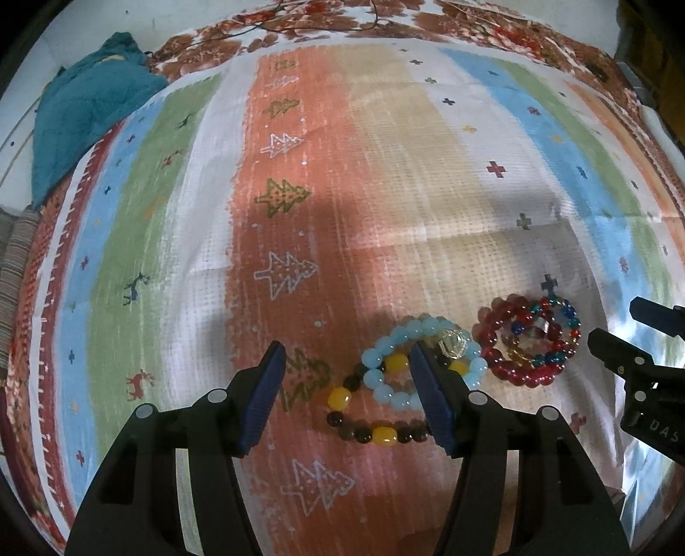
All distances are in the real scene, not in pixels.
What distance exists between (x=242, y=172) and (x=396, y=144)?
0.457ft

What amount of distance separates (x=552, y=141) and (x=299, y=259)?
0.327 meters

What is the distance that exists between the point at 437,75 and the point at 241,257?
343 mm

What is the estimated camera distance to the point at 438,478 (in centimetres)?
11.9

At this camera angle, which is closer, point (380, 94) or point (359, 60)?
point (380, 94)

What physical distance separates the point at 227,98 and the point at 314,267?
11.21 inches

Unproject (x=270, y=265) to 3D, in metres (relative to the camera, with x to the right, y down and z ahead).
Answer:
(-0.052, -0.011, 0.172)

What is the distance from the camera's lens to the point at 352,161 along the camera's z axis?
0.204 meters

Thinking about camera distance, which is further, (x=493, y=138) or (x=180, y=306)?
(x=493, y=138)

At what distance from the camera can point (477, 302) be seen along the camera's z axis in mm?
159

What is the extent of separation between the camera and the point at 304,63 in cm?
28.0

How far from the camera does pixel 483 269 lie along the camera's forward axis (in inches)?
6.55

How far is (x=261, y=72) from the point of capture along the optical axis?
11.04 inches

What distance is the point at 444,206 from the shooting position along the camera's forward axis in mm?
185

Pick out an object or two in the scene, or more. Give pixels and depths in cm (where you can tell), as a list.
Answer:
- clear faceted bead [452, 344]
- striped cloth [385, 180]: 19.6 cm
- pale blue bracelet [387, 387]
- teal cloth [81, 115]
- floral sheet [492, 25]
- red bracelet [498, 357]

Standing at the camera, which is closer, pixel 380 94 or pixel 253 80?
pixel 380 94

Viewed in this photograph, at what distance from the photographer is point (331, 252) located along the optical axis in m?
0.175

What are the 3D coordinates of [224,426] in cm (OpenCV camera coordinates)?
(-3.7, 4.4, 6.5)
